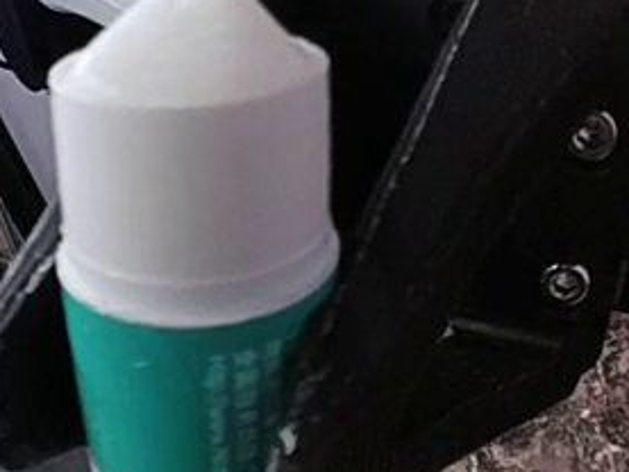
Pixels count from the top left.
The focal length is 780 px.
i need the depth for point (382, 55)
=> 0.114 m
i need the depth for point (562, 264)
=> 0.107 m
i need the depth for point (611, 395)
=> 0.536 m
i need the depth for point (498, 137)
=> 0.073 m
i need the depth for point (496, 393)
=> 0.096 m
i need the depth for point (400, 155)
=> 0.072 m
